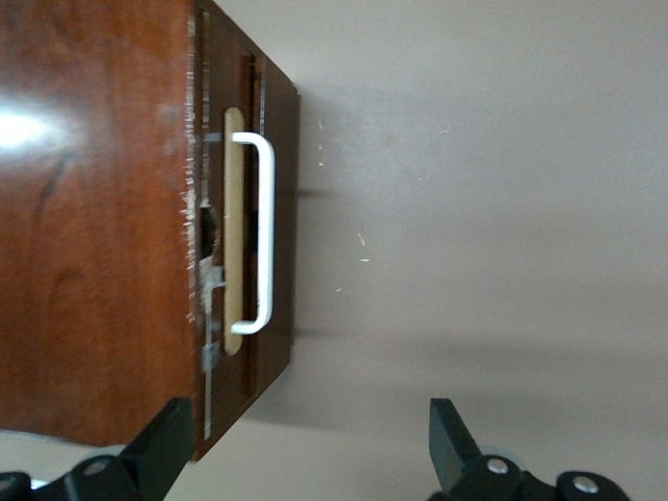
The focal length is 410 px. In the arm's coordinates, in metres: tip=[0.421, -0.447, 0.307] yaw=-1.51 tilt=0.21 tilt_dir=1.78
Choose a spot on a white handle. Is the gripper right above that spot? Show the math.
White handle: pixel (244, 328)
Spot straight below the gripper: (385, 275)
Gap right in the image ≈ -0.101 m
Gap up in the image ≈ -0.018 m
Image right, in the arm's axes = (cos(yaw), sin(yaw)) = (cos(-1.51), sin(-1.51)) = (0.061, -0.998)
Image up, in the arm's axes = (-sin(yaw), cos(yaw)) = (0.998, 0.061)
Move = gap right × image right + gap up × image up = -0.101 × (0.061, -0.998) + (-0.018) × (0.998, 0.061) = (-0.024, 0.100) m
Target = tip + move = (0.421, -0.447) + (-0.024, 0.100) = (0.397, -0.347) m
Distance to move = √((-0.024)² + 0.100²) = 0.103 m
Lined up (within 0.02 m)? 0.103 ≥ 0.02, so no
